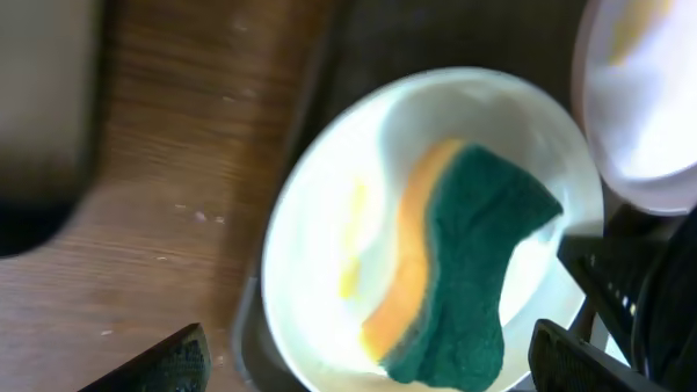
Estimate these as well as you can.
What is the projected distance from the fingertips to the sponge located at (476, 204) along the approach direction? Measure in centimeters.
Answer:
8.3 cm.
The white plate located at (476, 104): offset from the fingertips, in the hand frame? Measure in centimeters.
Answer:
Right by 5.4 cm, up by 3.5 cm, forward by 12.8 cm.
left or right for the sponge located at (476, 204)
Answer:
Right.
